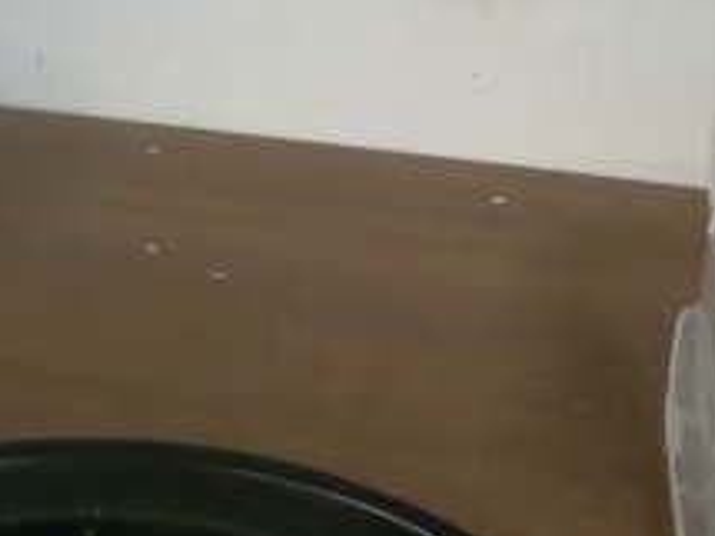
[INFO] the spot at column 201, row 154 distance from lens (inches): 24.6
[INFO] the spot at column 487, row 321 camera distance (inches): 18.6
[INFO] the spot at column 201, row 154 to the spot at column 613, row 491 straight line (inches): 13.4
